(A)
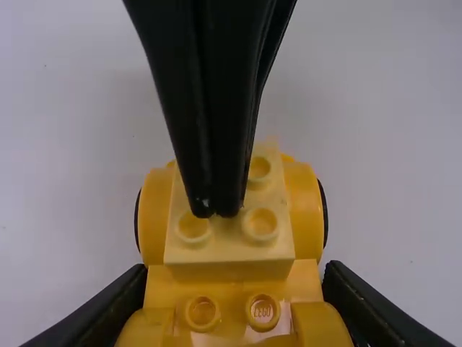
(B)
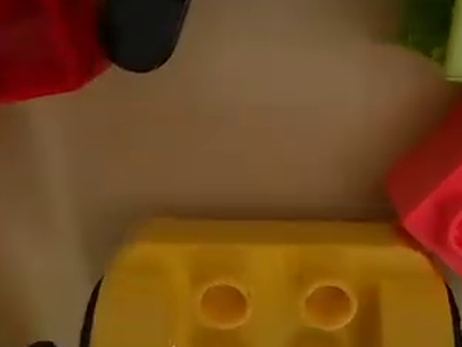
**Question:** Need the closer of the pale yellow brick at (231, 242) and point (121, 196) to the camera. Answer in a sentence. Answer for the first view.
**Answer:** For the pale yellow brick at (231, 242) versus point (121, 196), closer to the camera is the pale yellow brick at (231, 242).

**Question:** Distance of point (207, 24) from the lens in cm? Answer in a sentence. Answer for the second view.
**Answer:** Seen from the camera, point (207, 24) lies at a depth of 10.3 centimetres.

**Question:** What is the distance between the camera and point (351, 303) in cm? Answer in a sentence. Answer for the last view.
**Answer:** The camera is separated from point (351, 303) by 9.0 centimetres.

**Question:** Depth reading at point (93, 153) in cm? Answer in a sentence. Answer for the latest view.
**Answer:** The distance from the camera to point (93, 153) comes out to 11.2 centimetres.

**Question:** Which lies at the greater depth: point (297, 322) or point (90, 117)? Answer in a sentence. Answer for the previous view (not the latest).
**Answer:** Measured from the camera, the farther of point (297, 322) and point (90, 117) is point (90, 117).

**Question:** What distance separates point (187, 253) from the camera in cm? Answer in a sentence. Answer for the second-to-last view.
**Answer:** Point (187, 253) lies at roughly 7.1 centimetres from the camera.

